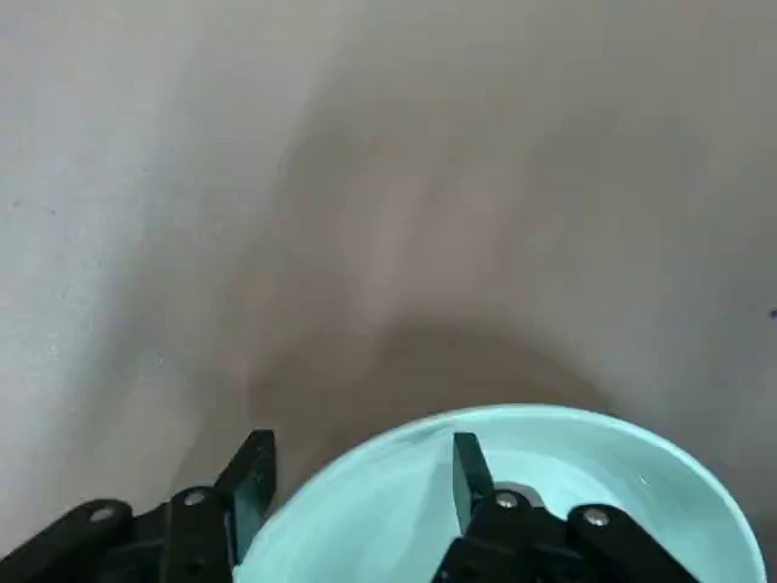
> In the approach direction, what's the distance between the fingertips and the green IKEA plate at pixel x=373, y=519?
0.4 inches
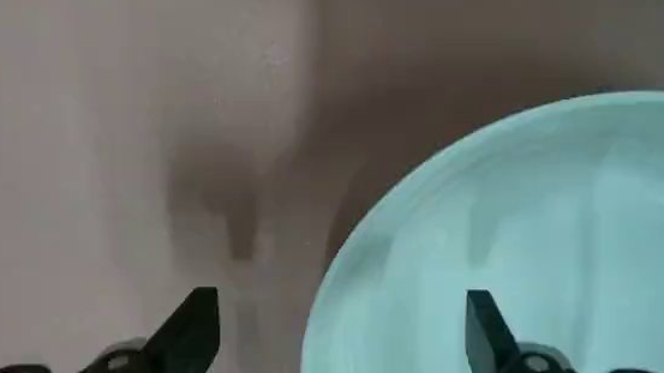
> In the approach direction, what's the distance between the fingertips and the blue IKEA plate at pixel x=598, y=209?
0.6 inches
